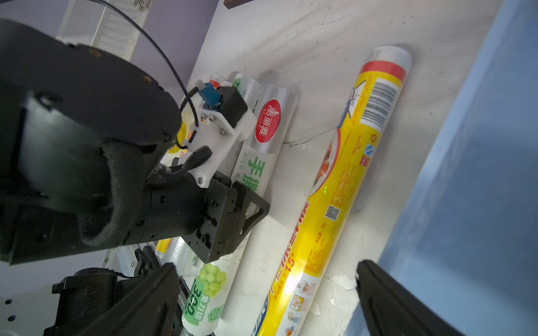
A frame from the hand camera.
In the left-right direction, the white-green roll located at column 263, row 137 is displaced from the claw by 0.5 centimeters left.
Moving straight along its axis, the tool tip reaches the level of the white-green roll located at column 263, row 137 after 17.4 centimeters.
